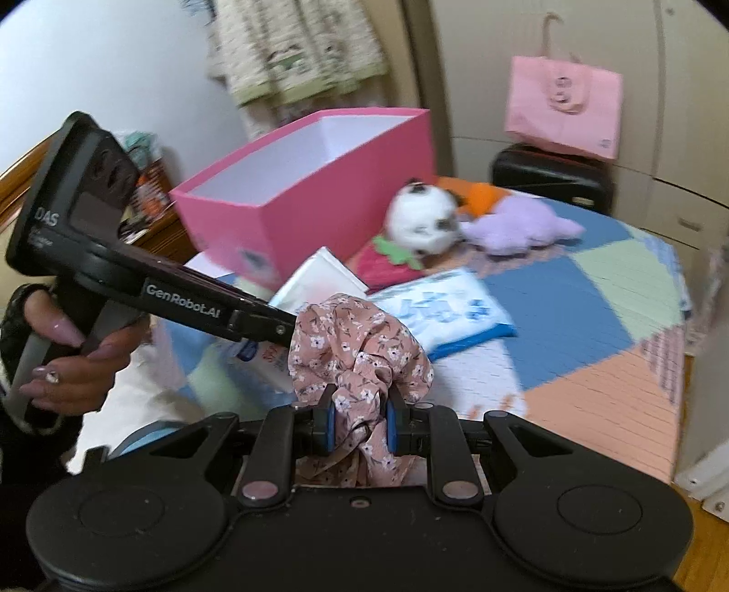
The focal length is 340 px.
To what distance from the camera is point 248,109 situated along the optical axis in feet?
2.957

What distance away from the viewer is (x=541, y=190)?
764 mm

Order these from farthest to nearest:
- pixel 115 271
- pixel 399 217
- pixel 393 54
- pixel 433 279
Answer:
1. pixel 393 54
2. pixel 399 217
3. pixel 433 279
4. pixel 115 271

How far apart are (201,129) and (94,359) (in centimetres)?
157.8

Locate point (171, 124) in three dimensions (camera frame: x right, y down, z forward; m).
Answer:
(-0.846, -0.863, 1.179)

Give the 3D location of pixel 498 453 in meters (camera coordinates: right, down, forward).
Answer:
(0.034, 0.033, 0.072)

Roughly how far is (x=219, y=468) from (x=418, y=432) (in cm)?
5.5

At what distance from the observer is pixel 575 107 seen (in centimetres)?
62.3

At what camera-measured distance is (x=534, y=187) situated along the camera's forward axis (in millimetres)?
776

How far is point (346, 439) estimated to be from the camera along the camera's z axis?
0.110m

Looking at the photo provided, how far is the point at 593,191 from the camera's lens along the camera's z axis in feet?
2.189

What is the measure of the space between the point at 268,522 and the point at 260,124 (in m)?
1.159

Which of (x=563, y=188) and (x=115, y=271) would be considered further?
(x=563, y=188)

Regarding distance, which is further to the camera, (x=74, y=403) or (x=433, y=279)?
(x=433, y=279)

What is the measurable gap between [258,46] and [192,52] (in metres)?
0.682

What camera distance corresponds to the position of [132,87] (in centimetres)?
95.3

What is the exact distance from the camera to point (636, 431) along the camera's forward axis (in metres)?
0.168

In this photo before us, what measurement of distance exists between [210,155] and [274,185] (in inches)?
48.25

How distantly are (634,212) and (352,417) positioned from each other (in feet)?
3.861

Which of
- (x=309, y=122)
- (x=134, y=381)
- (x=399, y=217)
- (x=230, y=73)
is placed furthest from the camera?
(x=230, y=73)

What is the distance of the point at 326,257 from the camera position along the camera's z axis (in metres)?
0.207

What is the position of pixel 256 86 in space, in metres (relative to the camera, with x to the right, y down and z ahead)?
(-0.303, -0.676, 0.804)

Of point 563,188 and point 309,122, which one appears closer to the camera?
point 309,122
